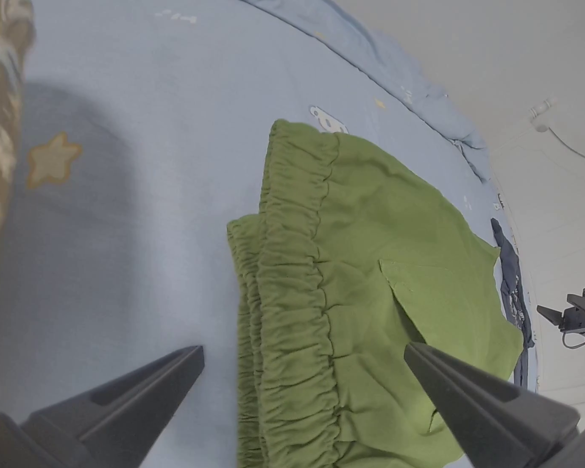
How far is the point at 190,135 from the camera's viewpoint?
0.13 metres

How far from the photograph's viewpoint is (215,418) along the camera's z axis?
0.257ft

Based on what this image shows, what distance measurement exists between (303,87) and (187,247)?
218mm

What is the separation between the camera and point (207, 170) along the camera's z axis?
126 millimetres

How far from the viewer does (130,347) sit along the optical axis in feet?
0.24

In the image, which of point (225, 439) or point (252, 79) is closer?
point (225, 439)

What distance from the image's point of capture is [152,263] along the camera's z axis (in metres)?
0.09

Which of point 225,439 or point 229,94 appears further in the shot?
point 229,94

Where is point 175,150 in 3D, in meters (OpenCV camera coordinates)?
(-0.071, -0.051, 0.120)

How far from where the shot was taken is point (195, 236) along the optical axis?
0.11m

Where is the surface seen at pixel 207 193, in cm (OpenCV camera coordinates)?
(-4.8, -2.3, 12.0)

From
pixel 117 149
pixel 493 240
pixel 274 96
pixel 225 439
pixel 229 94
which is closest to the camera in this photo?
pixel 225 439

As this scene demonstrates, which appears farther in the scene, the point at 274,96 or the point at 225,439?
the point at 274,96

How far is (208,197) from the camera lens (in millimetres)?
120

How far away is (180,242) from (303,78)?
0.792ft

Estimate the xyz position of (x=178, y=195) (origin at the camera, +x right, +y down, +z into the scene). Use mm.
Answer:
(-62, -21, 111)

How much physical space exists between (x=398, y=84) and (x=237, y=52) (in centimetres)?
41.1

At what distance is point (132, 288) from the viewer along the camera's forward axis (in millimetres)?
84

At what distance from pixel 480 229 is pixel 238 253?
55.3 cm

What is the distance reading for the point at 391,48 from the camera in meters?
0.43

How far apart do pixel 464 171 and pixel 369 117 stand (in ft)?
1.60

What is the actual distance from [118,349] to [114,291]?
2.5 cm

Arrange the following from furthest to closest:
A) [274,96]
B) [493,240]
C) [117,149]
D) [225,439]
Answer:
[493,240] → [274,96] → [117,149] → [225,439]
